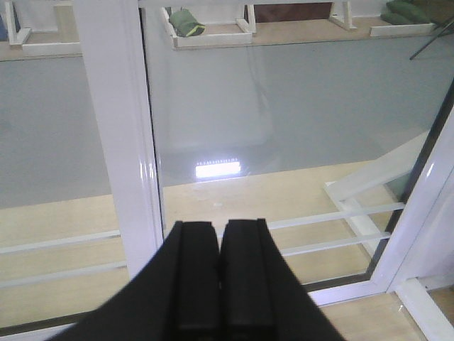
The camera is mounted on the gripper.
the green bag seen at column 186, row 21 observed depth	49 cm
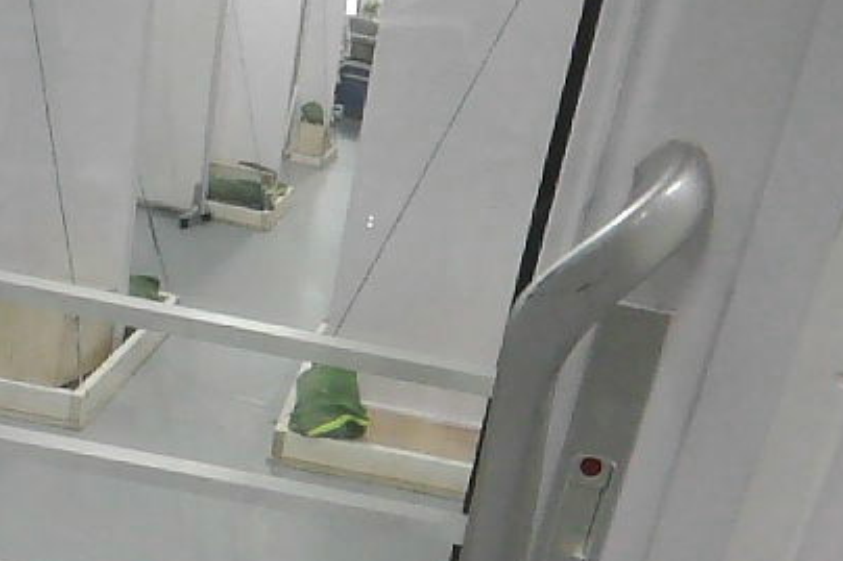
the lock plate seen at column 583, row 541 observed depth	43 cm
